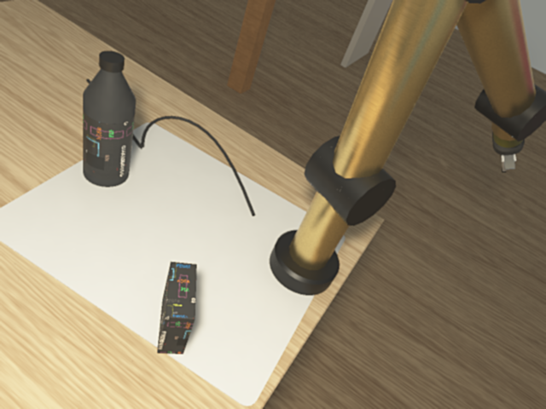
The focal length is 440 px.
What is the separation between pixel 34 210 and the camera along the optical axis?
58.2 centimetres

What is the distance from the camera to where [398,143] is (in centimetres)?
236.3

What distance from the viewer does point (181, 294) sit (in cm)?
46.5

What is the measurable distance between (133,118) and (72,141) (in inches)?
6.40

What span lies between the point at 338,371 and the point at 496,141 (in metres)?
0.829

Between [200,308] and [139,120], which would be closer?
[200,308]

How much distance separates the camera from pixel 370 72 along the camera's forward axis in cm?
41.3

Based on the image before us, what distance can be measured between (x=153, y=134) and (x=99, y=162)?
168 mm

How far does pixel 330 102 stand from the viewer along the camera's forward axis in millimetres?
2465

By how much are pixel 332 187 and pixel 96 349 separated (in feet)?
1.036

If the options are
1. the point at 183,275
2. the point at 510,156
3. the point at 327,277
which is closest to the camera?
the point at 183,275

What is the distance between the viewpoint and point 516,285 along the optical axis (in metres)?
1.809

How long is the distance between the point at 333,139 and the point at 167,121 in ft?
1.310

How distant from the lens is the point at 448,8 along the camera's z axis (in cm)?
34.7

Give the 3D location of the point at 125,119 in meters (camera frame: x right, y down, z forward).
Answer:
(-0.194, -0.112, 0.580)

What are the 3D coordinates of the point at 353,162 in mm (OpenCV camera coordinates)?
(87, -45, 473)

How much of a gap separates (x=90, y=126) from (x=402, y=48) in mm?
404

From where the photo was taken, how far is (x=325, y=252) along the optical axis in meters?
0.578

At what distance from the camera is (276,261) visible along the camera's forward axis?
60.4cm

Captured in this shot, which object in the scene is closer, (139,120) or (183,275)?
(183,275)

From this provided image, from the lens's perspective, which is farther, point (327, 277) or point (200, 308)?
point (327, 277)

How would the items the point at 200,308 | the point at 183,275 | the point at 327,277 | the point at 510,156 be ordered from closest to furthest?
the point at 183,275 → the point at 200,308 → the point at 327,277 → the point at 510,156

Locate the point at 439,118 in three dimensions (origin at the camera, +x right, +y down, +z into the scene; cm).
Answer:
(103.8, -53.3, 273.5)
